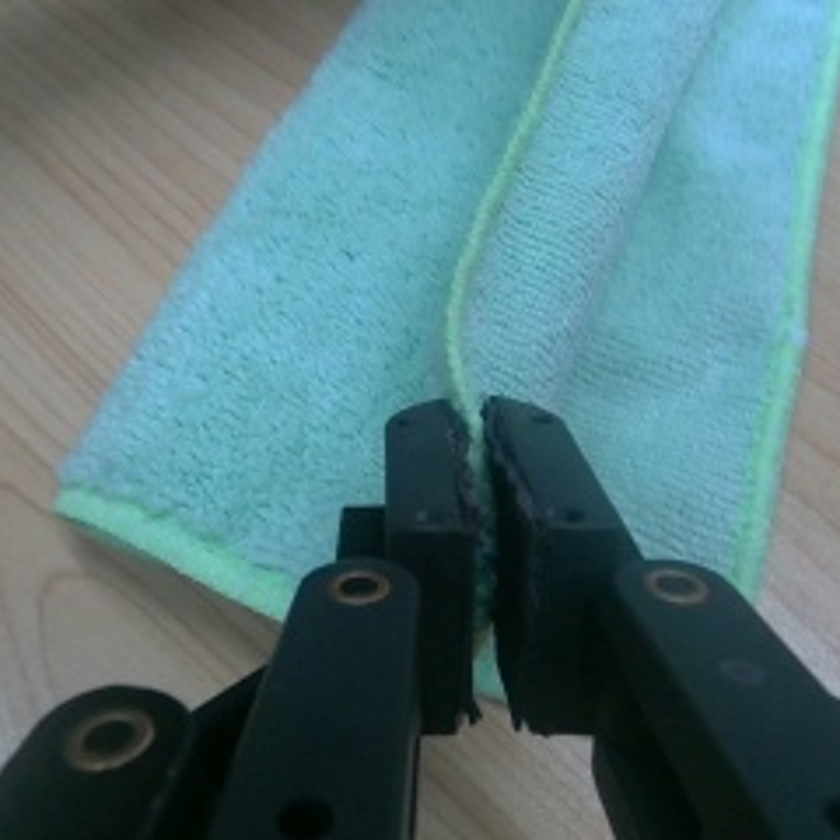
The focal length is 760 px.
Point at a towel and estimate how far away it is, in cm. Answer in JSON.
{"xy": [512, 225], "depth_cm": 16.2}
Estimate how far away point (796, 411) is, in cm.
14.9
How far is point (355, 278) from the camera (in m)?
0.172
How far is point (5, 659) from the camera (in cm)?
14.2
